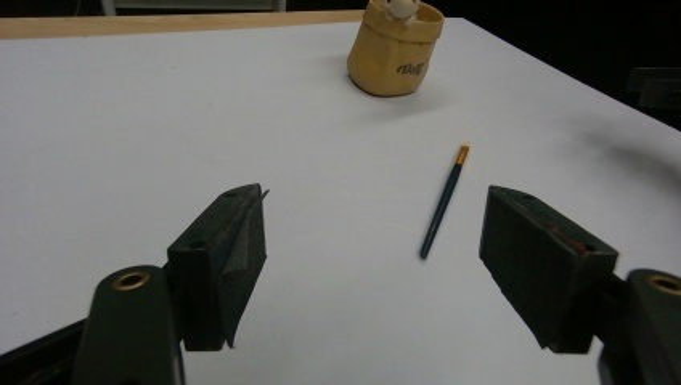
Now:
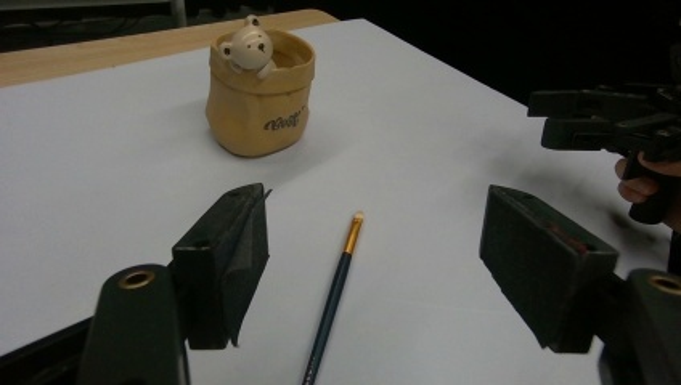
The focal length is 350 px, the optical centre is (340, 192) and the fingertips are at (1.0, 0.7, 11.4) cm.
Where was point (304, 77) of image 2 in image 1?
[434, 33]
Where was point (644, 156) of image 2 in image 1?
out of view
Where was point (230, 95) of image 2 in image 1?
[377, 40]
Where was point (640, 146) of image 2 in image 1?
out of view
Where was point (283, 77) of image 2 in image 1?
[421, 29]
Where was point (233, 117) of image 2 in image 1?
[375, 59]
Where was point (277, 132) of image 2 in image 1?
[404, 76]
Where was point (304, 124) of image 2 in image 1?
[422, 77]
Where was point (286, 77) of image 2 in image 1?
[423, 29]
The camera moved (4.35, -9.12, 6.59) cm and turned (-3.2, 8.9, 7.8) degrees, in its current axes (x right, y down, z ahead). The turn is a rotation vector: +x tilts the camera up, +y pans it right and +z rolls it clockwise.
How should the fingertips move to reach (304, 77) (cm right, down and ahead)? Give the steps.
Same point in image 1: (434, 33)
Lens distortion: small
With the camera's turn undone = (434, 33) rotated by (3.2, -8.9, -7.8) degrees = (356, 5)
Disparity in y = 5 − 77 = -72 px
Pixels from centre = 5 − 192 = -187 px
Depth = (focal length × move down − pixels from centre × move ahead) / disparity = (350 × (-9.12) − (-187) × 6.59) / (-72) = (-3192 − (-1232.33)) / (-72) = -1959.67 / (-72) = 27.2 cm
Right of the camera = (x − centre x) × depth / focal length = (304 − 340) × 27.2 / 350 = -2.8 cm
Down from the camera = (y − centre y) × depth / focal length = (77 − 192) × 27.2 / 350 = -8.9 cm
Offset = (right, down, depth) − fingertips = (-2.8, -8.9, 27.2) − (1.0, 0.7, 11.4) = (-3.8, -9.6, 15.8) cm
Between the fingers? no
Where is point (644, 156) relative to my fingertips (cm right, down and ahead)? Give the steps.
Same point in image 1: out of view, so can't triangulate
Estimated depth ≈ 24.1 cm
Right of the camera ≈ 21.2 cm
Down from the camera ≈ -2.6 cm
Offset = (right, down, depth) − fingertips = (21.2, -2.6, 24.1) − (1.0, 0.7, 11.4) = (20.2, -3.3, 12.7) cm
Between the fingers? no
